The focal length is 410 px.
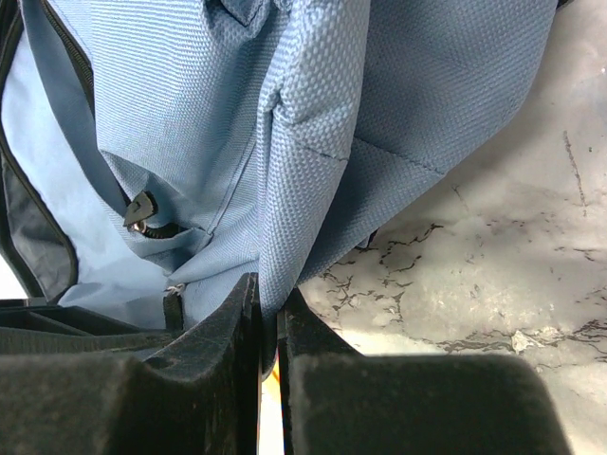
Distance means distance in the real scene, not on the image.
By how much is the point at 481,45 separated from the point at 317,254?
7.9 cm

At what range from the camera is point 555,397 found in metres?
0.145

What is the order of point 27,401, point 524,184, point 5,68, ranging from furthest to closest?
point 5,68 → point 524,184 → point 27,401

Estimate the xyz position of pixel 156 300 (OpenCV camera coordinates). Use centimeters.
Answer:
(-7.6, 3.8, 20.9)

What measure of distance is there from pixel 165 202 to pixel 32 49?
0.122 meters

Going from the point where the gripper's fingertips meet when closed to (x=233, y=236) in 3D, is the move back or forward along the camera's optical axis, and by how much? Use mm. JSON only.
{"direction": "forward", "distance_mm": 29}

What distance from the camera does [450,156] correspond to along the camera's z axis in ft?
0.417

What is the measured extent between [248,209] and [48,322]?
4.28 inches

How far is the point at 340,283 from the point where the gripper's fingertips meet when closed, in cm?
7.4

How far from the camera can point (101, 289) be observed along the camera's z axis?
0.222 m

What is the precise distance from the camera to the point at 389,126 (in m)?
0.126

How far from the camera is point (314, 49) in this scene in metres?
0.085

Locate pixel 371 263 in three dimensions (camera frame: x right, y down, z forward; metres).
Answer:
(0.032, 0.017, 0.198)

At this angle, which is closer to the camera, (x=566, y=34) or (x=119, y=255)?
(x=566, y=34)

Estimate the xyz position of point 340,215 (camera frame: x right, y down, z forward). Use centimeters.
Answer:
(1.2, -0.4, 13.6)

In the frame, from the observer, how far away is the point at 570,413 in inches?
5.59

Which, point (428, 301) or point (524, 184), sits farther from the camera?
point (428, 301)

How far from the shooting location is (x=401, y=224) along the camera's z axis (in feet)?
0.594

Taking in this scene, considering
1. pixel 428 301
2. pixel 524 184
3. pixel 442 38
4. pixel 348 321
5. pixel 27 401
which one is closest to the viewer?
pixel 27 401

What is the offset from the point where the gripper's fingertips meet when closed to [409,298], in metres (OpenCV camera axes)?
(0.059, 0.012, 0.036)

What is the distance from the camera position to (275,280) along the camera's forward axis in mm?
115

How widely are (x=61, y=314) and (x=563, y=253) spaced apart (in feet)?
0.703

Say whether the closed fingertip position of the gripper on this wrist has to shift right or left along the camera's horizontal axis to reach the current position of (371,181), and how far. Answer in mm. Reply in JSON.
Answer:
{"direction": "right", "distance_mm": 33}

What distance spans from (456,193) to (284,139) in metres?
0.091

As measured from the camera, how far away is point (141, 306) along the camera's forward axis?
207 millimetres

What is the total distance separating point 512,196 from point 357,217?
56 mm

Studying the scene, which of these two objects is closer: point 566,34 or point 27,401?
point 27,401
